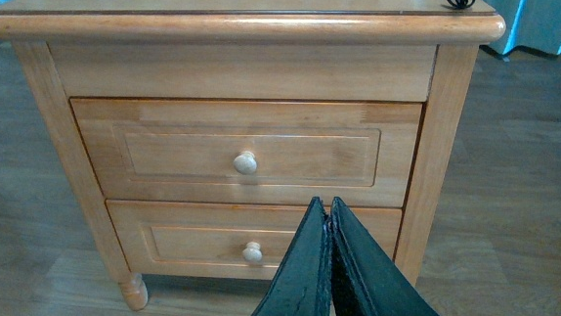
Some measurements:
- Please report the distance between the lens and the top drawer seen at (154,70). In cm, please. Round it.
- I'd estimate 39 centimeters.
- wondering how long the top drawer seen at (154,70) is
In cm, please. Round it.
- 37 centimeters.
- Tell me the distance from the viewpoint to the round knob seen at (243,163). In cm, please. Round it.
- It's 42 centimeters away.
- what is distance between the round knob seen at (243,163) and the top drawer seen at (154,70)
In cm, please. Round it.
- About 13 centimeters.
